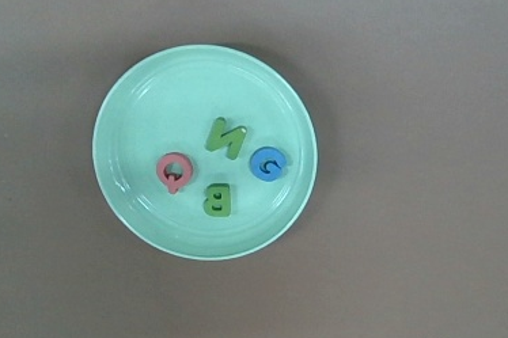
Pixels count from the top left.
**What's the distance to the mint green plate from the camera position?**
475 millimetres

**Let's figure out how wide the mint green plate is.**
197 millimetres

